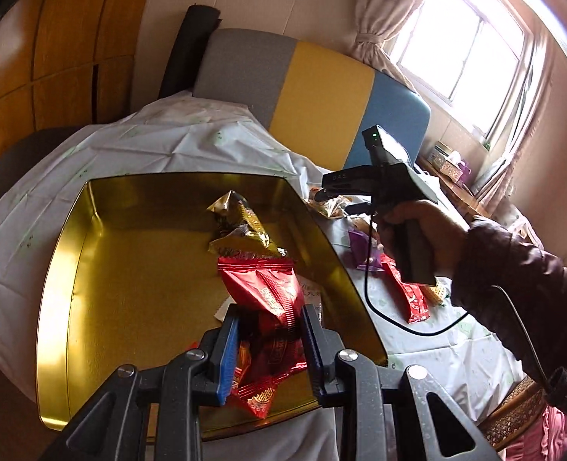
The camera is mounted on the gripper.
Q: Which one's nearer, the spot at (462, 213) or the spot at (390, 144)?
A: I'd say the spot at (390, 144).
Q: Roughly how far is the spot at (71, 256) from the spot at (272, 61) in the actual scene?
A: 0.991 m
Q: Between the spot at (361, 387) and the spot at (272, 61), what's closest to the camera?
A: I'd say the spot at (361, 387).
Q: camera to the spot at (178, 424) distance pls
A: The depth is 0.041 m.
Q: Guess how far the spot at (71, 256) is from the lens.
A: Around 0.167 m.
